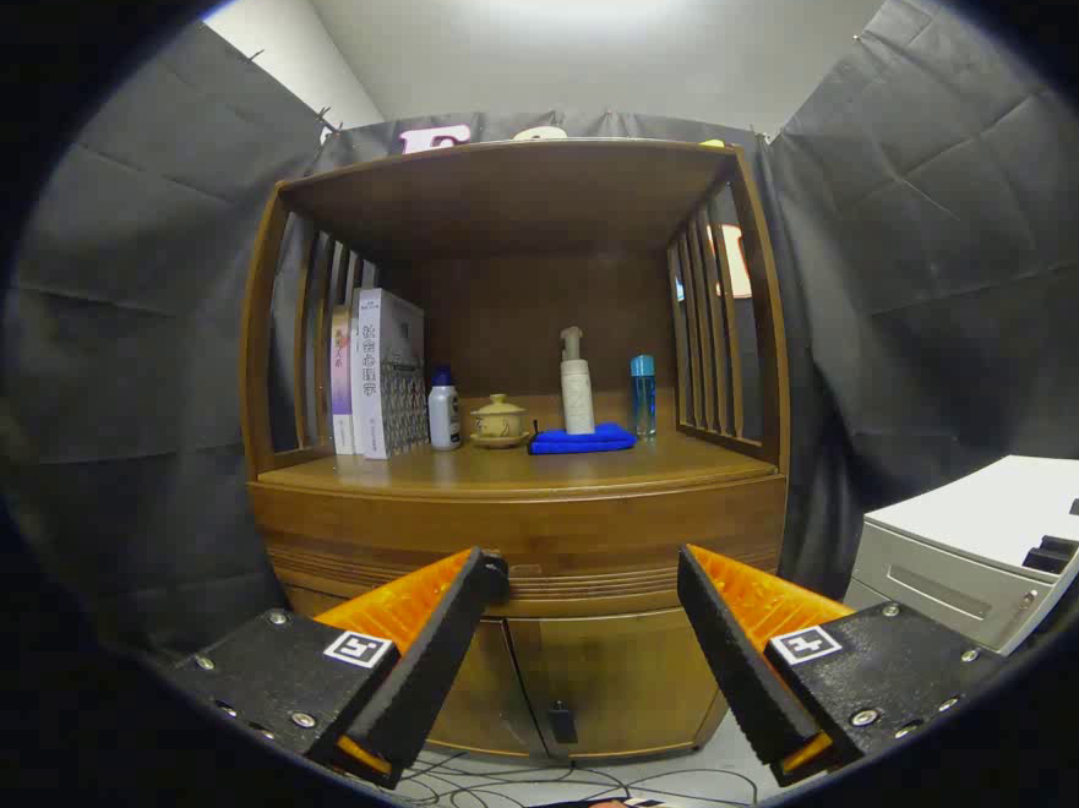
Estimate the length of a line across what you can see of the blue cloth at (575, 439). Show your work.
Actual size ≈ 13.1 cm
Opposite edges: (531, 443), (632, 434)
Apparent size = sqrt((632 - 531)^2 + (443 - 434)^2) = 101 px
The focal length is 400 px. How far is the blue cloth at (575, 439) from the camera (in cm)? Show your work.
Distance = focal length * actual size / apparent size = 400 * 13.1 / 101 = 51.9 cm
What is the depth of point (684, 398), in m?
0.65
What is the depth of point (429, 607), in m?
0.10
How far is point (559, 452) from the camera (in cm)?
49.8
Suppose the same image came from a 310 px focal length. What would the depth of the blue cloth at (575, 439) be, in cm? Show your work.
Distance = focal length * actual size / apparent size = 310 * 13.1 / 101 = 40.2 cm
